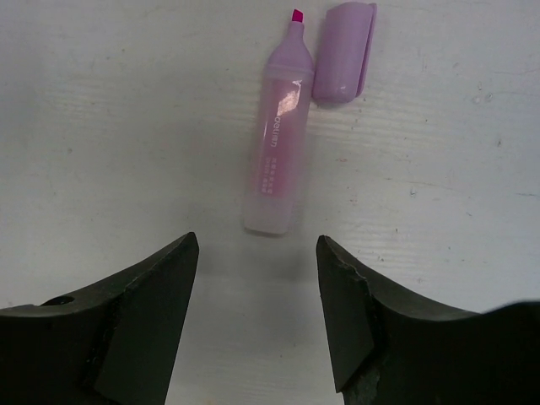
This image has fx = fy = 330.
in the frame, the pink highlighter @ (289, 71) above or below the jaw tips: above
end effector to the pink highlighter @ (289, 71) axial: 6.5 cm
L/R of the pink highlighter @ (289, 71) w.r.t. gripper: right
